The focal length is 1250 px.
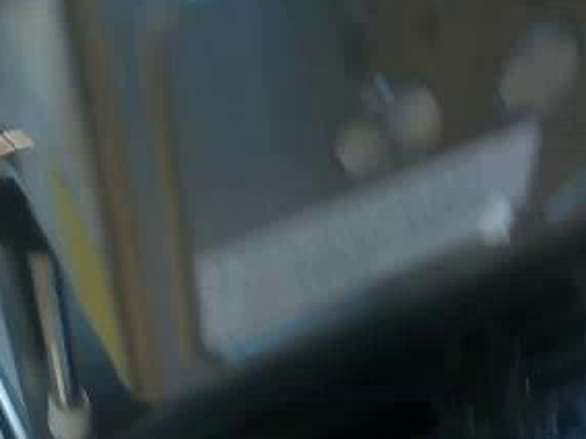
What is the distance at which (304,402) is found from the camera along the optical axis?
433 mm

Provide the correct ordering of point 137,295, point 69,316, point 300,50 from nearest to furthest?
1. point 300,50
2. point 137,295
3. point 69,316

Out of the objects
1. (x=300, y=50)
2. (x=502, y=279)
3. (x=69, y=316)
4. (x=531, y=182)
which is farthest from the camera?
(x=502, y=279)

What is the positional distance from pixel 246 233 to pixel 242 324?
0.023 meters

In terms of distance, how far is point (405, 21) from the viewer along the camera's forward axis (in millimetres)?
192

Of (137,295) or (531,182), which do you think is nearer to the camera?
(137,295)

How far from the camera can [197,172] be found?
0.628 feet

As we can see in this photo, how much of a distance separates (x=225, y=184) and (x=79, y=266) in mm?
47

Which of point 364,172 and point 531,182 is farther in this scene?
point 531,182

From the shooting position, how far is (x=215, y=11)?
173 millimetres

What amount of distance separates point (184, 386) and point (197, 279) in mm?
29

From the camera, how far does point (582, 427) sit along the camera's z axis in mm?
437

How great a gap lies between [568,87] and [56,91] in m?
0.090

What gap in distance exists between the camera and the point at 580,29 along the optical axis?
215 mm

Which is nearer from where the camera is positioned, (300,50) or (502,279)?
(300,50)

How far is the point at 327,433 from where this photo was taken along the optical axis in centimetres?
42.6

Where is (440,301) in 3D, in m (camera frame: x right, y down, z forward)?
(0.055, 0.031, 0.466)

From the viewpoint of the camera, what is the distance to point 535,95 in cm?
22.0

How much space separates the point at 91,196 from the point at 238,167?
0.077 feet

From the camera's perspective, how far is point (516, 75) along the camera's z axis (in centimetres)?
21.4

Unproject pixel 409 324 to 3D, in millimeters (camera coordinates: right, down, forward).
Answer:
(43, 38, 458)

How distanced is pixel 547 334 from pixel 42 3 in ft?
1.055

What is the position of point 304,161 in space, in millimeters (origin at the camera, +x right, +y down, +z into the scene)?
(2, -9, 201)
